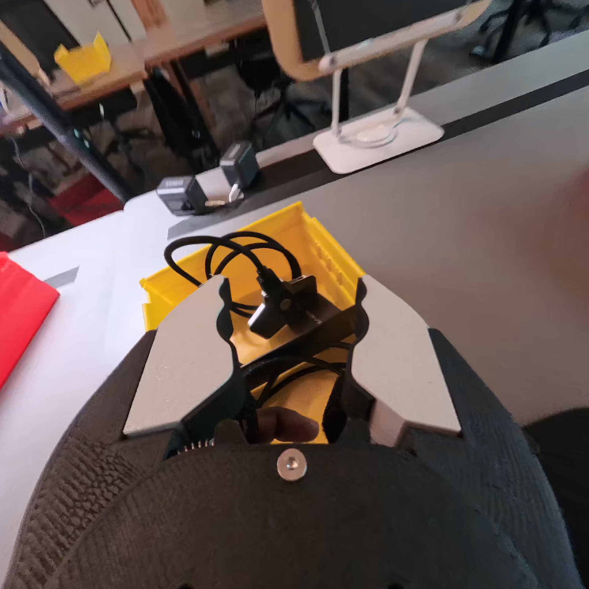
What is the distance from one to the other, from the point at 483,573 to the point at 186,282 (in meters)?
0.33

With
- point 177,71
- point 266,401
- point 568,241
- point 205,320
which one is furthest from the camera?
point 177,71

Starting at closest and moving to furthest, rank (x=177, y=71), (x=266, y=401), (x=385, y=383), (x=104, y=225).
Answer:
1. (x=385, y=383)
2. (x=266, y=401)
3. (x=104, y=225)
4. (x=177, y=71)

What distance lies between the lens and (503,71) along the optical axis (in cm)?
55.7

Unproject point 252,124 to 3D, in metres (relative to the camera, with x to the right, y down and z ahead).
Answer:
(-0.379, -1.530, 2.219)

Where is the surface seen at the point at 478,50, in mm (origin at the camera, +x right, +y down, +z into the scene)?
(1524, -2020, 2048)

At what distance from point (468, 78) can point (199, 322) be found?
32.43 inches

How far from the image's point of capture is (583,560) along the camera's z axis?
6.81 inches

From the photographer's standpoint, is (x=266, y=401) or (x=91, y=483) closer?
(x=91, y=483)

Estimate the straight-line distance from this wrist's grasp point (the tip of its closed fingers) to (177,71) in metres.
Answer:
1.82

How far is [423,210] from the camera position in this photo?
392 millimetres

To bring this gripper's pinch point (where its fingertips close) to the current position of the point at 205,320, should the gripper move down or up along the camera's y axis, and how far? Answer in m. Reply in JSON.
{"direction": "down", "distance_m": 0.020}

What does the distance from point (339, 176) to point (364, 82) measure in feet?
8.23

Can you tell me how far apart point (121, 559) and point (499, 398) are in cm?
31.7

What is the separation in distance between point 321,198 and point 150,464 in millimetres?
459

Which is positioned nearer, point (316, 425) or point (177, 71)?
point (316, 425)

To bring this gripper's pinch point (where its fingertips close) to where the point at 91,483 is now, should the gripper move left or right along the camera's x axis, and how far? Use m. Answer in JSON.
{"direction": "left", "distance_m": 0.041}

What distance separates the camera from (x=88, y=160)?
511 mm

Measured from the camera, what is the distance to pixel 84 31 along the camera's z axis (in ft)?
11.10

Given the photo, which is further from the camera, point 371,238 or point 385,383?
point 371,238

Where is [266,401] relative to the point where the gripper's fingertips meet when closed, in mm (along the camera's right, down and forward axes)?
(-31, 131, 137)

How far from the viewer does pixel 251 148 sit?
495 millimetres

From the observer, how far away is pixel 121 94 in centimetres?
127.0

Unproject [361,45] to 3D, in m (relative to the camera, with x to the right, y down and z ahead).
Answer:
(0.099, -0.367, 0.364)

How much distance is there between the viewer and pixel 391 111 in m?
0.55

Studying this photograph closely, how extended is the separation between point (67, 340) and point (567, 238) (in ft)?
2.46

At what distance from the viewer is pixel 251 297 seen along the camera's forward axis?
1.194ft
